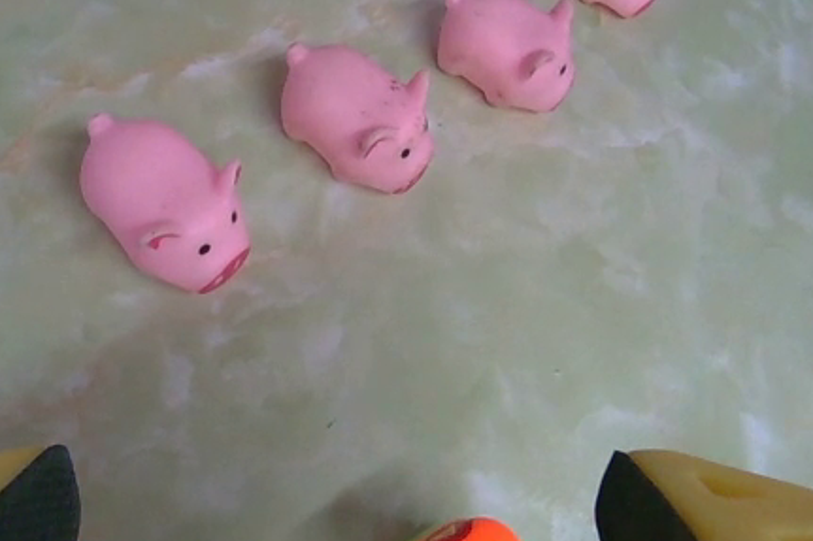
### If this photo were flipped vertically, would the pink pigs at (166, 202) appear on the left or right side of the gripper?
left

### Which side edge, left or right, could the pink pigs at (166, 202) reach with the shorter sideways trip?
left

